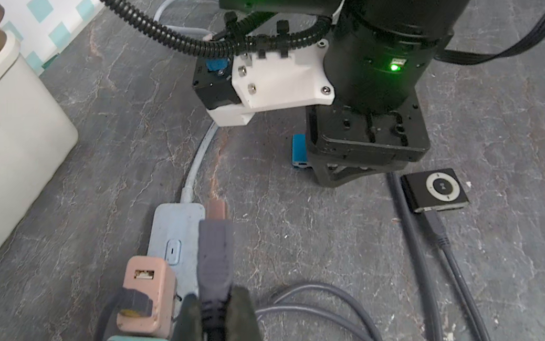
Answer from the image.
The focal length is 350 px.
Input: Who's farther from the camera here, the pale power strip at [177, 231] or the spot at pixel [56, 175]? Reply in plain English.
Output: It would be the spot at pixel [56, 175].
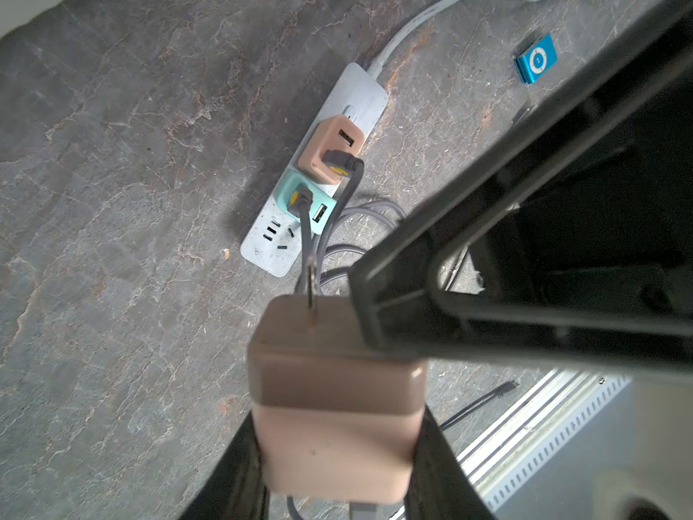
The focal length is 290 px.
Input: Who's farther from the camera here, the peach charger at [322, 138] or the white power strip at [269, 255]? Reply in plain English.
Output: It would be the white power strip.
